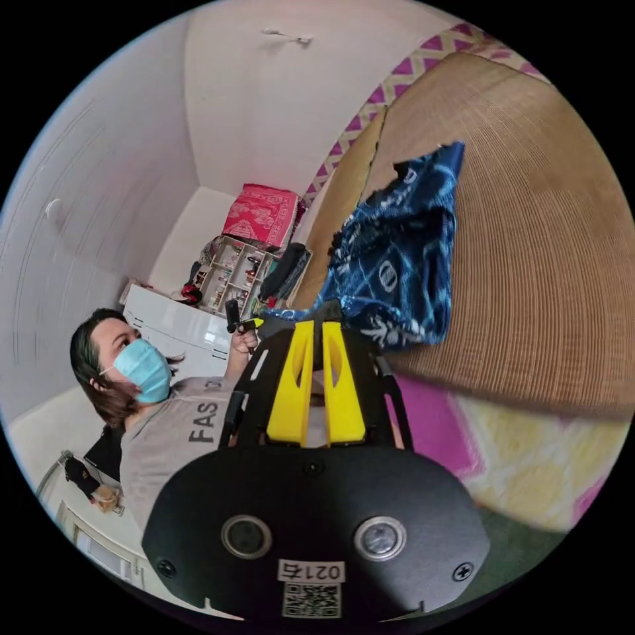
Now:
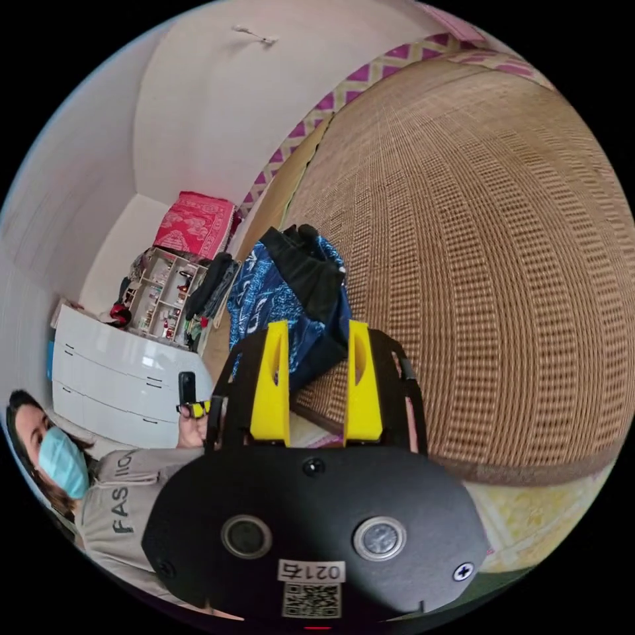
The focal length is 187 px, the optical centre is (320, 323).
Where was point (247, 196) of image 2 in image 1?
[310, 187]
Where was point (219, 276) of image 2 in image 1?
[294, 263]
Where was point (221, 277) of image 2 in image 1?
[295, 263]
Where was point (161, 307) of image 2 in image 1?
[230, 289]
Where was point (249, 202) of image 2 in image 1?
[312, 192]
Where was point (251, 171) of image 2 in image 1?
[312, 164]
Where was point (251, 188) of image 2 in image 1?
[313, 179]
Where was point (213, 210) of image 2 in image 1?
[278, 201]
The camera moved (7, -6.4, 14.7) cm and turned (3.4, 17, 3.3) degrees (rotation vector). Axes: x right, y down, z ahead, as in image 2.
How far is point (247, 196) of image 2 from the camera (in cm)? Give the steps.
Same point in image 1: (310, 187)
Lens distortion: too large to triangulate
Depth ≈ 229.4 cm
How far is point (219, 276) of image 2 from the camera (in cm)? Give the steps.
Same point in image 1: (294, 263)
Lens distortion: too large to triangulate
Depth ≈ 105.1 cm
